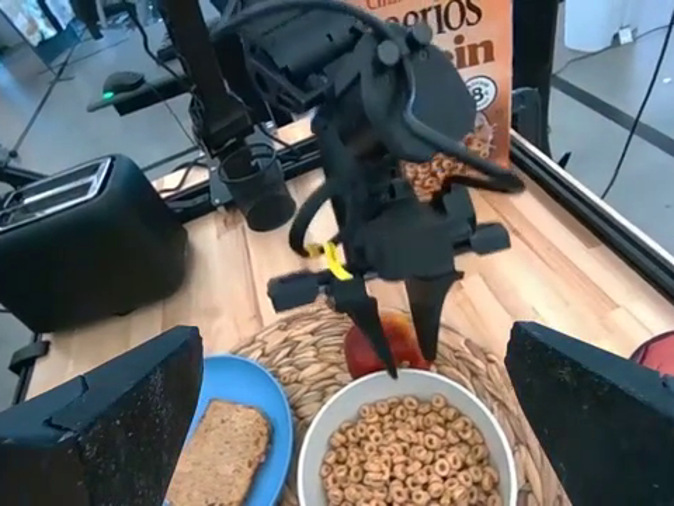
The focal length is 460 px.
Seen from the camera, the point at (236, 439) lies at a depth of 16.7 in.
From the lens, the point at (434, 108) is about 10.0 in away.
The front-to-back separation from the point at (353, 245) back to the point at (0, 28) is 173.4 in.
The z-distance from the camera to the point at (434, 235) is 10.9 in.
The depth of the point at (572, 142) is 77.1 in.
